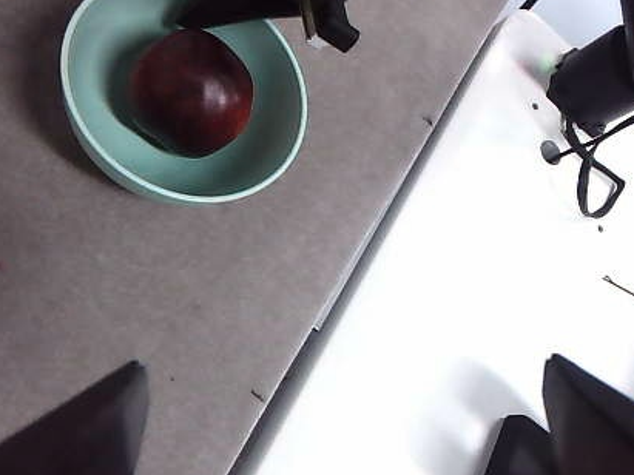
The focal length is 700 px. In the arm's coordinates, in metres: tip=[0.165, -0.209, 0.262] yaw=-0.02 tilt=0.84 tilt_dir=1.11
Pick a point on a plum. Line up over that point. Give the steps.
Plum: at (192, 91)
Spot straight below the gripper: (125, 451)
Offset right in the image ≈ 0.002 m
Offset up in the image ≈ 0.159 m
Image right, in the arm's axes = (cos(yaw), sin(yaw)) = (cos(-0.02), sin(-0.02)) = (1.000, -0.020)
Image up, in the arm's axes = (-sin(yaw), cos(yaw)) = (0.020, 1.000)
Move = offset right · image right + offset up · image up = 0.002 · (1.000, -0.020) + 0.159 · (0.020, 1.000) = (0.005, 0.159) m
Goal = tip + move = (0.165, -0.209) + (0.005, 0.159) = (0.170, -0.050) m
Distance to move = √(0.005² + 0.159²) = 0.159 m
Lined up to begin with (within 0.02 m)? 0.159 ≥ 0.02, so no
